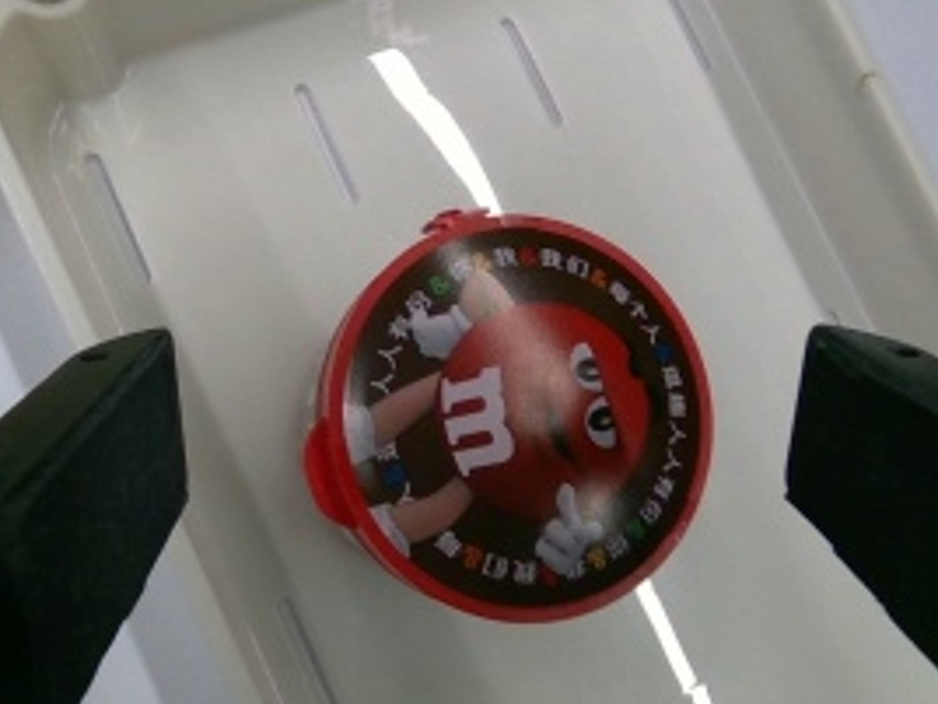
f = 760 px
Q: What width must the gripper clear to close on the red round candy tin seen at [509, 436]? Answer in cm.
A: I'd put it at 6.3 centimetres.
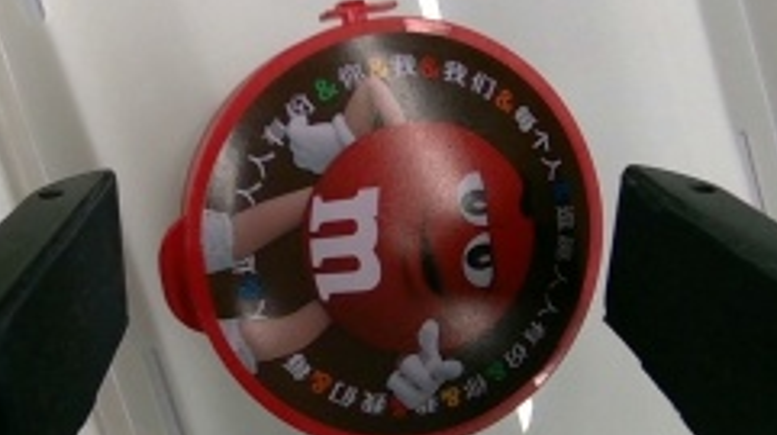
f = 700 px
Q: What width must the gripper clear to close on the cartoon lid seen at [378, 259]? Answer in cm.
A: I'd put it at 6.3 centimetres.
